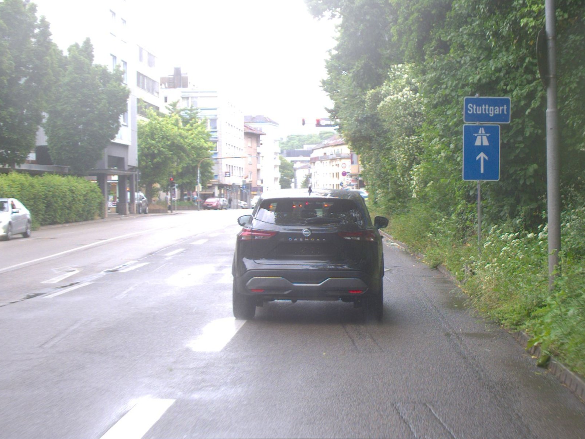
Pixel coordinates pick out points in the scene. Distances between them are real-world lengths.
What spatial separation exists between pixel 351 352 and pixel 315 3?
28827 mm

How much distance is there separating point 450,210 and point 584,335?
16.8 m

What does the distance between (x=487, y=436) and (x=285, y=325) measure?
6347 mm

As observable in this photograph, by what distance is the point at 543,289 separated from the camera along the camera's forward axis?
15122 millimetres

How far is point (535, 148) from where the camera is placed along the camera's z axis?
66.6 ft

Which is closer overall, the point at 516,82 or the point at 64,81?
the point at 516,82

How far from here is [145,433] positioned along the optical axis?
7.98 metres

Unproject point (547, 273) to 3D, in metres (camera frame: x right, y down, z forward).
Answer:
(2.96, 0.63, 14.51)

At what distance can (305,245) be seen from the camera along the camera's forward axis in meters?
14.1

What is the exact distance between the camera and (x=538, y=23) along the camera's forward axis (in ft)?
44.5

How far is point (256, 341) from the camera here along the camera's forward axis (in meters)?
13.2

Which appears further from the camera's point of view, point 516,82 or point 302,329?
point 516,82

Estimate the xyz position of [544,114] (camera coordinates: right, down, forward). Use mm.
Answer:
(4037, -1668, 20065)

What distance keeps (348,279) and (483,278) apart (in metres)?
5.99

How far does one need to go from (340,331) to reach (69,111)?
5908 cm

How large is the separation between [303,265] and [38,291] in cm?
637

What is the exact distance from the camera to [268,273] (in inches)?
558

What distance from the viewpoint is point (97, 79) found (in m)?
71.3

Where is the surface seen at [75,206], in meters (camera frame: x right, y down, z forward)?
(-10.85, -0.65, 62.56)

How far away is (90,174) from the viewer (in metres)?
69.6

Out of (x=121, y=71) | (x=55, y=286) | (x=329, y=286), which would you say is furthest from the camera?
(x=121, y=71)

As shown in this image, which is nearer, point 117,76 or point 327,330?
point 327,330

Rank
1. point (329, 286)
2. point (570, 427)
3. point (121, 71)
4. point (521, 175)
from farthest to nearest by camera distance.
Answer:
point (121, 71)
point (521, 175)
point (329, 286)
point (570, 427)
